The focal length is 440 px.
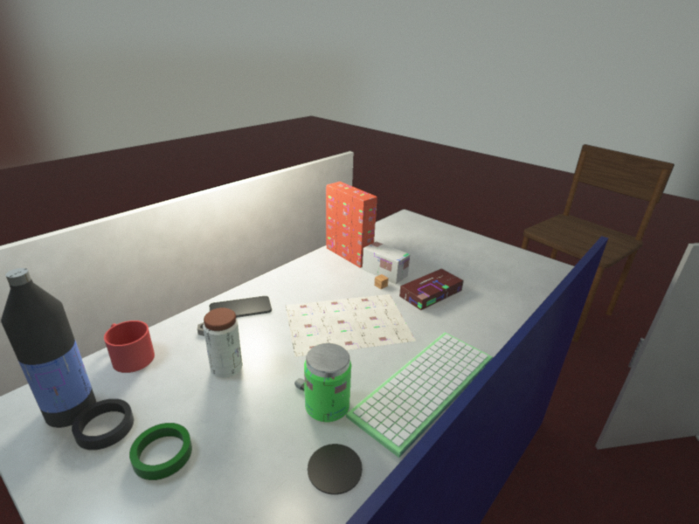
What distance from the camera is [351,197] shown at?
1294 millimetres

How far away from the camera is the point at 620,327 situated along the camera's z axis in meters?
2.31

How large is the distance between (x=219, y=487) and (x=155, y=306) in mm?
842

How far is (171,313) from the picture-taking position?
1.47 m

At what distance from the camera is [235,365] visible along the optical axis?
3.048 ft

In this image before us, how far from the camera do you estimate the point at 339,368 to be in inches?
30.98

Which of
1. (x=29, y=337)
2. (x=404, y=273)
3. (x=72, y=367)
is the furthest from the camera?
(x=404, y=273)

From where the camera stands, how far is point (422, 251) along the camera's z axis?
1479mm

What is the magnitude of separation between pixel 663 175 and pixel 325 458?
6.834 ft

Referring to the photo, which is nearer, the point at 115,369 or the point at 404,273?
the point at 115,369

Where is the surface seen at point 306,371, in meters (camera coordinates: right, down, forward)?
(-0.080, 0.203, 0.805)

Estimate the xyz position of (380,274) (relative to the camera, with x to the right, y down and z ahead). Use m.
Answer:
(0.091, 0.037, 1.282)

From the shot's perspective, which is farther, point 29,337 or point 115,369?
point 115,369

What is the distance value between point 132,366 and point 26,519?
1.050 ft

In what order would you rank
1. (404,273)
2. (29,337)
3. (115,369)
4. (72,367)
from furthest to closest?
1. (404,273)
2. (115,369)
3. (72,367)
4. (29,337)

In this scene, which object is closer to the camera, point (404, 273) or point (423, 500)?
point (423, 500)

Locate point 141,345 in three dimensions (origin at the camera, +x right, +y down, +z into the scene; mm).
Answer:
(-445, 179, 933)

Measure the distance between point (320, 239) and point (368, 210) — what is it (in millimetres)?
675

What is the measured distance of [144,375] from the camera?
0.94 metres

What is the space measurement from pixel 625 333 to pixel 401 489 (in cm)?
213.3

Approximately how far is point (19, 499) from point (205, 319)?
1.309 feet

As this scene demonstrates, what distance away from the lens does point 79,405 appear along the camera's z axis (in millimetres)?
815

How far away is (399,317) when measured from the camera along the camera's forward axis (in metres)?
1.15
